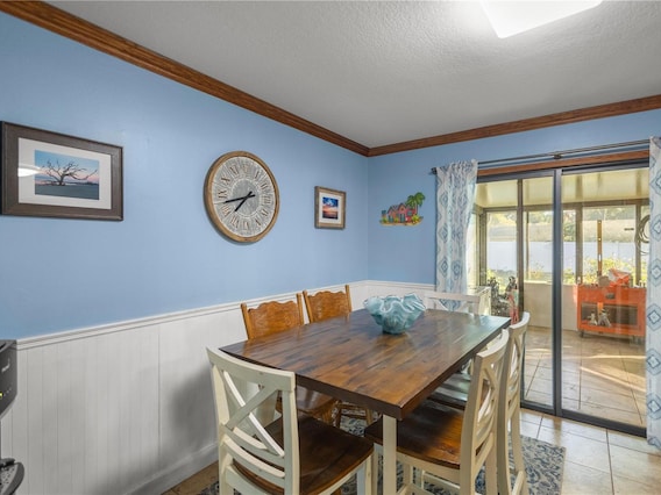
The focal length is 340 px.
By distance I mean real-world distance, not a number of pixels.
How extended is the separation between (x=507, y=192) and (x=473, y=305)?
115 cm

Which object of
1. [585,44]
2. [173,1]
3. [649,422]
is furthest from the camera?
[649,422]

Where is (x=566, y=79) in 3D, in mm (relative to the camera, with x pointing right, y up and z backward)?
(1516, 1082, -2182)

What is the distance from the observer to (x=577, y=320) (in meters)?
2.90

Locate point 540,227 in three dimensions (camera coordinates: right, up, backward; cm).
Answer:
(184, 18, -297)

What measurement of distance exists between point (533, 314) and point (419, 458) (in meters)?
2.25

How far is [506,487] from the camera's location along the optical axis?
5.22ft

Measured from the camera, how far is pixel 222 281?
2345mm

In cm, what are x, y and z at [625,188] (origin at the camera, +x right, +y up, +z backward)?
(233, 46, -268)

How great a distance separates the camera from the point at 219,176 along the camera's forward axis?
229 centimetres

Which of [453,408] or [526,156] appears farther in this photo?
[526,156]

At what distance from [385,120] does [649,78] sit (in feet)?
5.73

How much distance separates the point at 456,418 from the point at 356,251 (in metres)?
2.29

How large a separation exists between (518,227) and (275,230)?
2.16 meters

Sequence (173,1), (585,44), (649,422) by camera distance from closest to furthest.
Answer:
(173,1) < (585,44) < (649,422)

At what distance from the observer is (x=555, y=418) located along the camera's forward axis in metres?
2.79

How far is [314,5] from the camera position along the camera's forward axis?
1.52 metres

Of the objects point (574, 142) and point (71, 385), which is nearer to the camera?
point (71, 385)

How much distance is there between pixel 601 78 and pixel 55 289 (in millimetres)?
3343

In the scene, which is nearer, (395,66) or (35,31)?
(35,31)

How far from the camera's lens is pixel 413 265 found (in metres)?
3.53

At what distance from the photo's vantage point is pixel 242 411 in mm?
1203

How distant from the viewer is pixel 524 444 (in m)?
2.40
